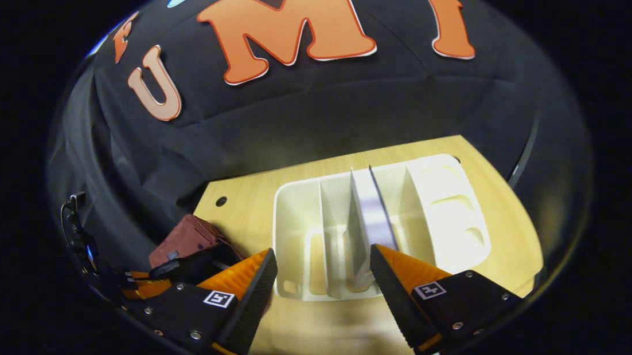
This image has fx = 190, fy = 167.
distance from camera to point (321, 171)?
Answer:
Roughly 611 mm.
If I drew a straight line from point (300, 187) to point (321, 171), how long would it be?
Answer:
Roughly 275 mm.
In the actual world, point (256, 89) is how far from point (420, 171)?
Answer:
Roughly 406 mm.
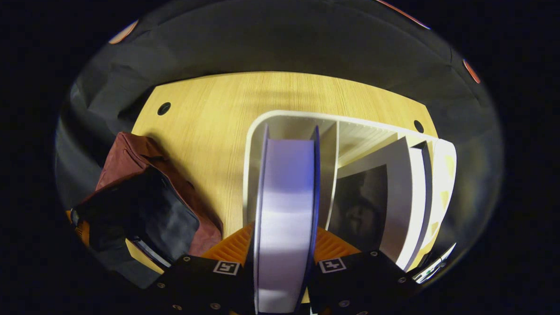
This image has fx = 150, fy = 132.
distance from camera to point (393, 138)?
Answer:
Roughly 149 mm.
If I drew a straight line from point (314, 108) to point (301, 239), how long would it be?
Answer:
Roughly 337 mm.
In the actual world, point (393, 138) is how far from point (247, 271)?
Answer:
Roughly 209 mm.
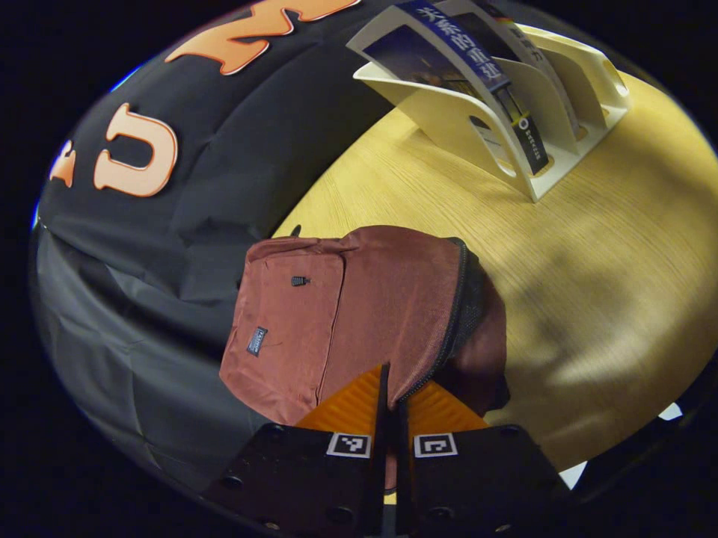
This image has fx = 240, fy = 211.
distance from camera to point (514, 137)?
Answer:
Roughly 149 mm.
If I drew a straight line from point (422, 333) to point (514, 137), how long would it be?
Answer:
Roughly 205 mm.
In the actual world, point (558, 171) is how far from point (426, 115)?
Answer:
Roughly 163 mm.
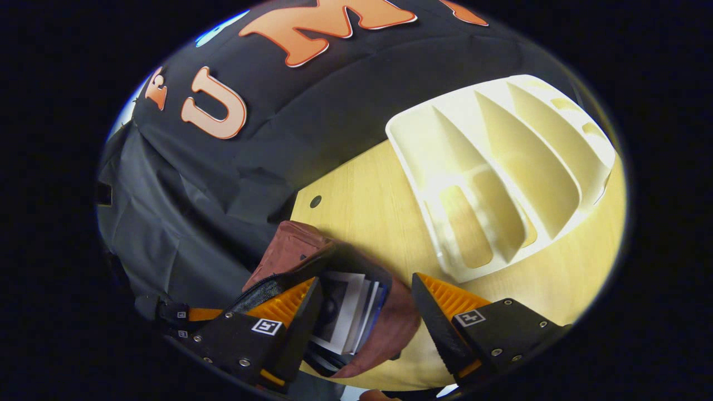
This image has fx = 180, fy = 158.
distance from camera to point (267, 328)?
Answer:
Roughly 60 mm.
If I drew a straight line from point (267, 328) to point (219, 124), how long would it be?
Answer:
Roughly 633 mm.
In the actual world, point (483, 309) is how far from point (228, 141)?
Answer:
Roughly 718 mm.
